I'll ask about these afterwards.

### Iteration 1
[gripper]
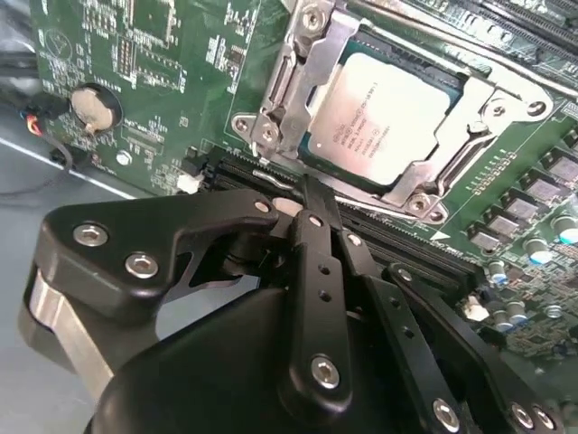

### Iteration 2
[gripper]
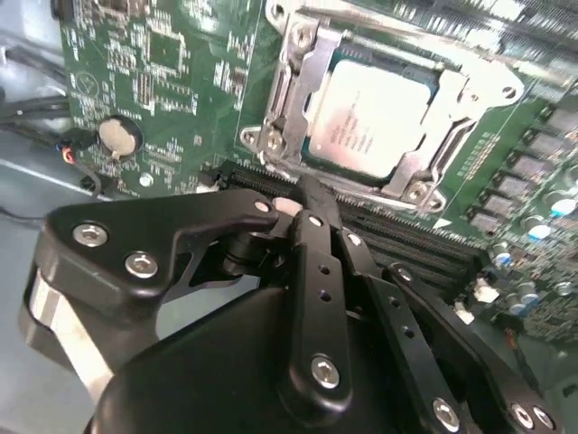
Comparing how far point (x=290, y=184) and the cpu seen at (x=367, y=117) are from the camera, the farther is point (x=290, y=184).
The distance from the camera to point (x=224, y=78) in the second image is 159 mm.
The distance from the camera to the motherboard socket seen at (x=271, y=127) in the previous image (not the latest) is 145 mm.
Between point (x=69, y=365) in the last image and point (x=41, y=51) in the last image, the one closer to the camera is point (x=69, y=365) in the last image.
